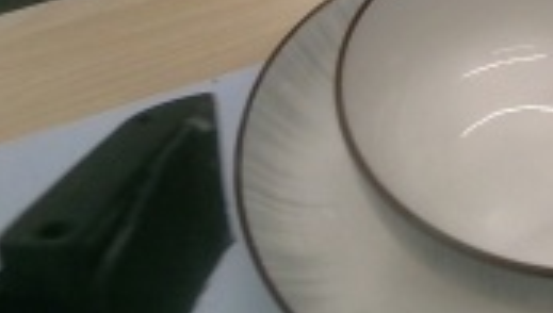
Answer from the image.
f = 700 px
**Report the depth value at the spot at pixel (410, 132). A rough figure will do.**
22 centimeters

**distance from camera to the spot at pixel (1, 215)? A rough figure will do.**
26 centimeters

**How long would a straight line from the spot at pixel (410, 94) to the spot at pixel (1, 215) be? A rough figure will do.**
15 centimeters

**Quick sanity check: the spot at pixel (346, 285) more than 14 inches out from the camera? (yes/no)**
no

